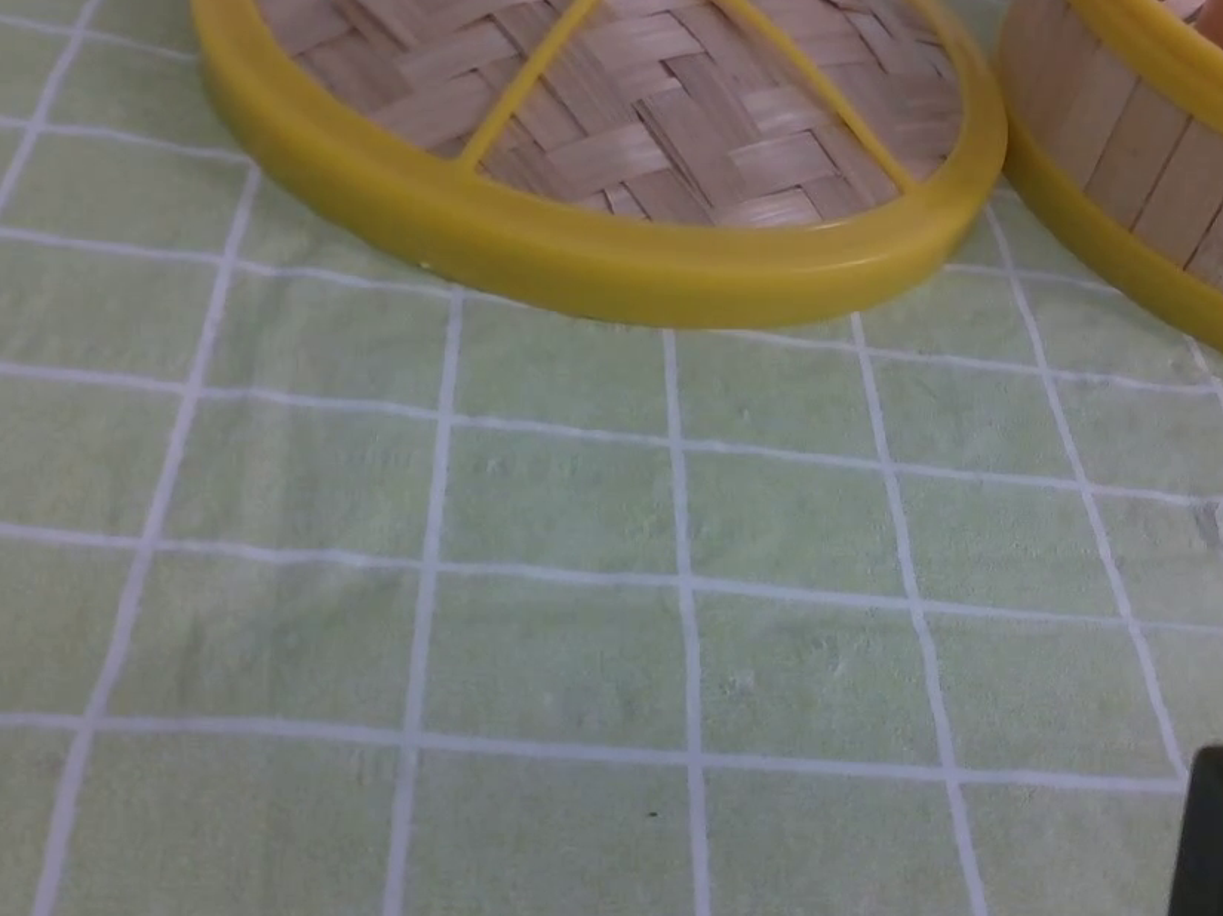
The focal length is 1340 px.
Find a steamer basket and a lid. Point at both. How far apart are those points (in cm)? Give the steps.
Steamer basket: at (651, 138), depth ≈ 31.5 cm
Lid: at (737, 98), depth ≈ 33.0 cm
Gap in the image plane ≈ 2.4 cm
Depth gap = 33.0 - 31.5 = 1.5 cm
Straight-line distance = √(gap in the image plane² + depth gap²) = √(2.4² + 1.5²) = 2.8 cm
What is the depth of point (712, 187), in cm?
31.4
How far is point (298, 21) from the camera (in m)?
0.316
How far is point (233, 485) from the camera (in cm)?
24.7
